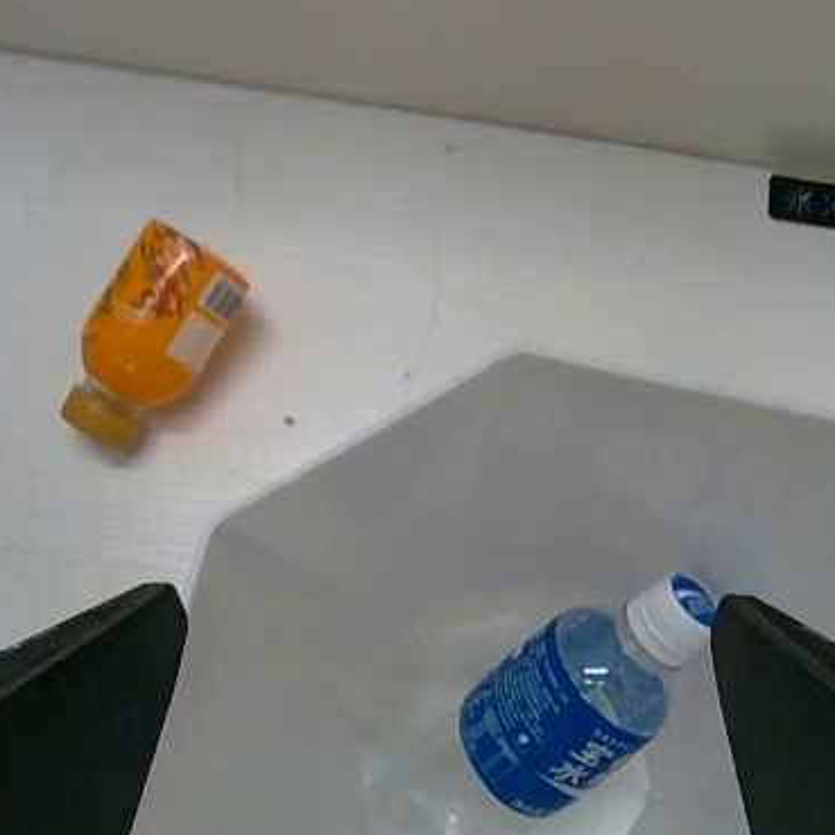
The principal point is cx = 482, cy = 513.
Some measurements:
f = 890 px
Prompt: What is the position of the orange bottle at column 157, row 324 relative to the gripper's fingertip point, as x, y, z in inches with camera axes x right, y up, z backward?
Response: (-6.5, 4.5, -12.3)

